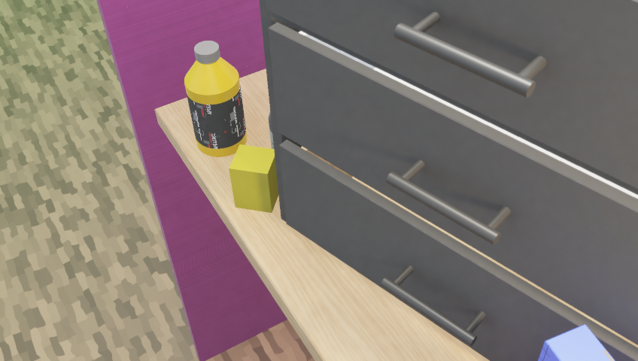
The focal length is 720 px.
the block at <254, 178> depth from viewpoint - 842 millimetres
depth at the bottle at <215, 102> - 887 millimetres
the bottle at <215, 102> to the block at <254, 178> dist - 117 millimetres
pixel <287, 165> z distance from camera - 768 millimetres
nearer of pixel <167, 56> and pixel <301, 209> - Pixel <301, 209>
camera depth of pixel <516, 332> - 653 millimetres
